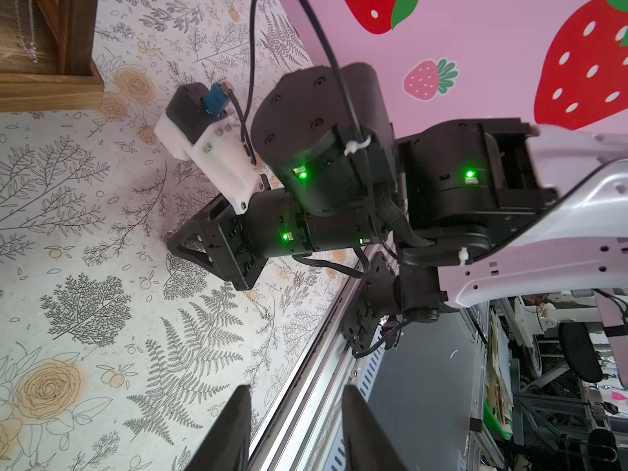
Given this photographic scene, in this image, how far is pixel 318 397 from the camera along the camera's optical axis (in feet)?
1.206

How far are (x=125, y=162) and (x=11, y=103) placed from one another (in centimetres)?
8.3

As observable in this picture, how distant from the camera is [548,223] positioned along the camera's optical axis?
6.59 inches

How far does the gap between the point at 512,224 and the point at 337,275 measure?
306 millimetres

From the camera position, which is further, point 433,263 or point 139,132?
point 139,132

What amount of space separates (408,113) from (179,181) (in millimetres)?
479

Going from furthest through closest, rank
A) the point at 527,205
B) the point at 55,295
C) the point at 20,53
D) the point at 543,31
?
the point at 543,31
the point at 20,53
the point at 55,295
the point at 527,205

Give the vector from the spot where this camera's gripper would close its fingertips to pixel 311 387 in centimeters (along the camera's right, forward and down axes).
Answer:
(0.0, 27.3, 14.7)

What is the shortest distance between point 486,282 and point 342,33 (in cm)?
50.8

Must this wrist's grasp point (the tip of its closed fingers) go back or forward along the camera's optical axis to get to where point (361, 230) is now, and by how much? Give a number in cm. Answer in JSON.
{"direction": "forward", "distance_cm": 10.5}

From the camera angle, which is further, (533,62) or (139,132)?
(533,62)

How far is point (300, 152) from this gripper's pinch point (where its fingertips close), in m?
0.103

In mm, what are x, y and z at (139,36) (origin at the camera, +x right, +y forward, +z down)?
(-205, 307, -218)

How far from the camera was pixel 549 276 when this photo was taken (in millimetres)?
311

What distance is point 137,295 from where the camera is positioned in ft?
0.805

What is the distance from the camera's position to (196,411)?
0.846ft

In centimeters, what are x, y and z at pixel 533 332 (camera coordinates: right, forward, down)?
(87.2, 107.5, 36.2)

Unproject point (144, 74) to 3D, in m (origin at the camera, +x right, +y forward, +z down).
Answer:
(-0.195, 0.301, -0.173)

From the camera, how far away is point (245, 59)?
0.420m

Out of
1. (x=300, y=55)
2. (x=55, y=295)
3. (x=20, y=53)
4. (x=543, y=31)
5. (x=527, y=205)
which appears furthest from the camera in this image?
(x=300, y=55)

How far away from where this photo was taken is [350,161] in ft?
0.460

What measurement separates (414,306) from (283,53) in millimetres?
474

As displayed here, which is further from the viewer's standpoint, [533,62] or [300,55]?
[300,55]

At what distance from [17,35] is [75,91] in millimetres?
75

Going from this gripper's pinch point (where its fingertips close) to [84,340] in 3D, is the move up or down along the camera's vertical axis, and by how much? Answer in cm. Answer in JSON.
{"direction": "down", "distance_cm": 2.9}

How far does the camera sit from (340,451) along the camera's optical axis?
1.205 ft

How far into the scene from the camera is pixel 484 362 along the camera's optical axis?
2.683ft
